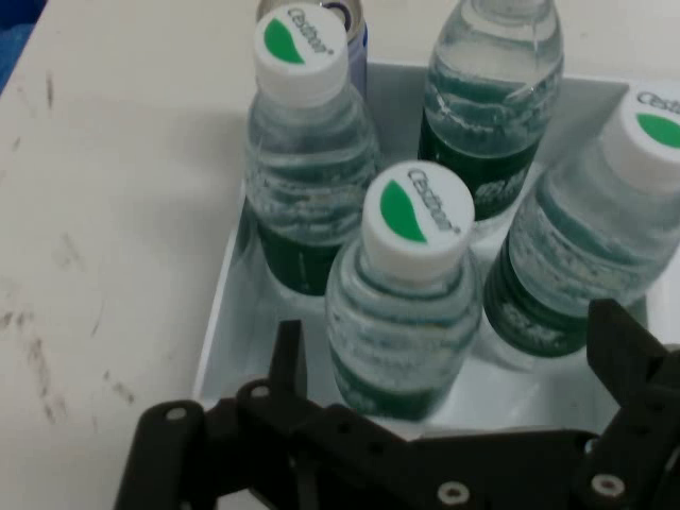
Compute the norm of the vector from the white bottle caps at (x=417, y=218) to the green bottle labels at (x=309, y=260).
12.0 cm

The white bottle caps at (x=417, y=218) vs the green bottle labels at (x=309, y=260): is the first one farther from the camera? Reply YES or NO.
NO

From the surface at (x=601, y=71), how far is the surface at (x=599, y=29)?
4.2 cm

How far back from the lens is the surface at (x=540, y=421)?
33.5 cm

What's the distance to the surface at (x=471, y=460) from the camera position?
11.1 cm

Check whether the distance from the camera to the surface at (x=170, y=16) exceeds 110 cm. Reply YES or NO.
NO

How far is the surface at (x=465, y=19) from me, looking through this camera?
25.8 cm

Which one is more in the foreground, the surface at (x=457, y=252) or the surface at (x=601, y=71)?
the surface at (x=457, y=252)

